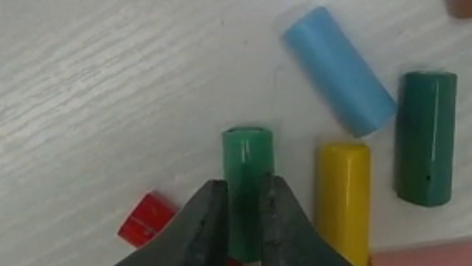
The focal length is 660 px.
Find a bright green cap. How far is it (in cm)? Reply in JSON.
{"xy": [245, 158], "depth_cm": 15.5}
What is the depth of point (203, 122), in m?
0.162
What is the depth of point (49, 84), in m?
0.162
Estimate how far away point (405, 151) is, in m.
0.155
